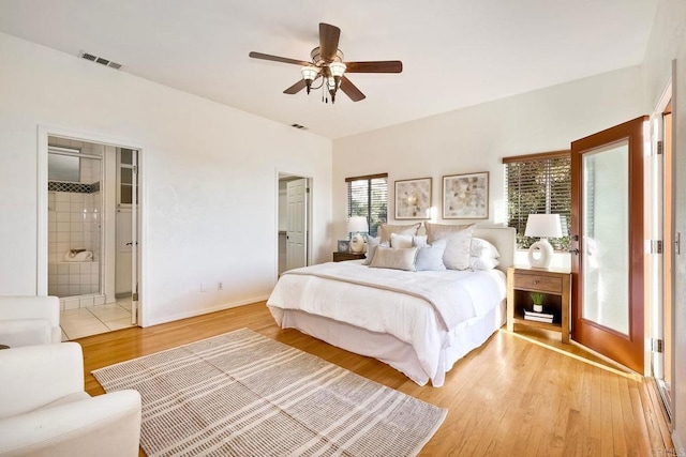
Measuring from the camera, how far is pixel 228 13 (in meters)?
2.30

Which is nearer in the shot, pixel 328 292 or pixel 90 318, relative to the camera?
pixel 328 292

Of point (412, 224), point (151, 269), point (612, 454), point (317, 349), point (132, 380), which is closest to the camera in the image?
point (612, 454)

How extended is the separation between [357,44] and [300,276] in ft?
7.22

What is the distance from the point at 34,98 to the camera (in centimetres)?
274

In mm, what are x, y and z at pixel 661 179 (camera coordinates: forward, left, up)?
(2250, -2342, 362)

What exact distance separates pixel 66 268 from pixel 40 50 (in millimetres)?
3037

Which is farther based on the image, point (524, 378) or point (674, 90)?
point (524, 378)

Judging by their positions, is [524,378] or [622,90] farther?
[622,90]

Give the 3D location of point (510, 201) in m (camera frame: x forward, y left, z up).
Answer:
(3.80, -2.08, 0.33)

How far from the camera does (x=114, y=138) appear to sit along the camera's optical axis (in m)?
3.18

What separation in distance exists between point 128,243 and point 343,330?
3.90m

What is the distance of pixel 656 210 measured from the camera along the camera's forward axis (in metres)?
2.29

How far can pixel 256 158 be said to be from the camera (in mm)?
4543

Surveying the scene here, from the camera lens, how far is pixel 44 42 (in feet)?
8.87

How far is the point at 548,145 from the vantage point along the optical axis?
3.49m

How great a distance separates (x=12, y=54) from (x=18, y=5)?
2.01ft

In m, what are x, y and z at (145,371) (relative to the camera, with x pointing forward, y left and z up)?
(2.39, 1.55, -1.12)

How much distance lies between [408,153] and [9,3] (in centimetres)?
427

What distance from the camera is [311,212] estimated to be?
546cm

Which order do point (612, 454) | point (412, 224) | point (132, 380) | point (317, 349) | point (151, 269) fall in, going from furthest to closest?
point (412, 224), point (151, 269), point (317, 349), point (132, 380), point (612, 454)

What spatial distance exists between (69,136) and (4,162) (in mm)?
524

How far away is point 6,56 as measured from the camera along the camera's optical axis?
2.60 meters
